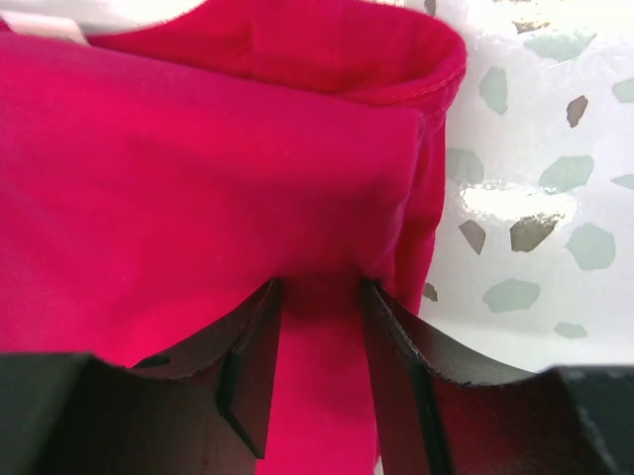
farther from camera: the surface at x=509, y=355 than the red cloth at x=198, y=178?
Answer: yes
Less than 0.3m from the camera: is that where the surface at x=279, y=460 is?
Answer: yes
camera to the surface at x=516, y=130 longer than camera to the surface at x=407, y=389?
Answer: yes
